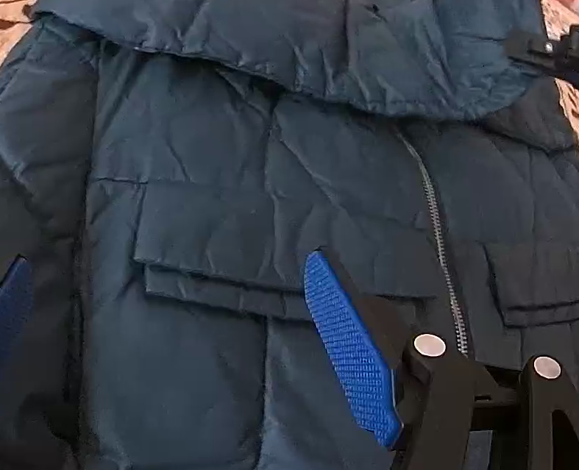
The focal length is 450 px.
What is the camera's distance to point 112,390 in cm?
14.5

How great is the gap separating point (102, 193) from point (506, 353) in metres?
0.226

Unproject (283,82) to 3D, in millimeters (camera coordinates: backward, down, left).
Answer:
(-233, -81, 1)

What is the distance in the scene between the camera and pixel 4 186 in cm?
14.4

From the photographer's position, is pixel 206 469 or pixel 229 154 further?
pixel 229 154

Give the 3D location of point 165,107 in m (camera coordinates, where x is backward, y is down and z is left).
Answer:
(-0.201, -0.061, 0.058)

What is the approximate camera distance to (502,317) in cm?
23.6

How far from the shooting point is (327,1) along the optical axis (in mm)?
246

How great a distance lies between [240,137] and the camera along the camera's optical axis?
0.681ft

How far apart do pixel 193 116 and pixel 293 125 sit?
0.053 meters

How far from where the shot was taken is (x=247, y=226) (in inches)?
7.17

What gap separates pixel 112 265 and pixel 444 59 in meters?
0.224

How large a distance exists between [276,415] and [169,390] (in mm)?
41

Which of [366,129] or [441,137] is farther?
[441,137]

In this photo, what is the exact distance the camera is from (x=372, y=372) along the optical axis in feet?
0.279

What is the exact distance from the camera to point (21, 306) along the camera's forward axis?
9.5cm

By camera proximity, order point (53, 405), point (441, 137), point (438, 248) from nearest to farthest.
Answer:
point (53, 405), point (438, 248), point (441, 137)

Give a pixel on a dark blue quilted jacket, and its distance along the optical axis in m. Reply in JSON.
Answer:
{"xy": [249, 190], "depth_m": 0.193}
